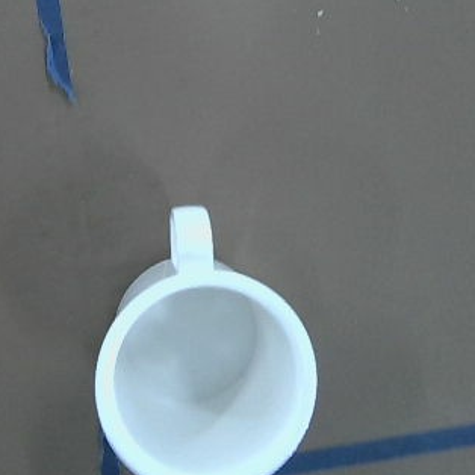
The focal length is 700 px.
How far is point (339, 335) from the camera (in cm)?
31.3
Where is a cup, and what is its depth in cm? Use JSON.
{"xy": [204, 363], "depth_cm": 30.2}
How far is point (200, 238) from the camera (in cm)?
25.8
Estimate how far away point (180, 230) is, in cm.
26.1
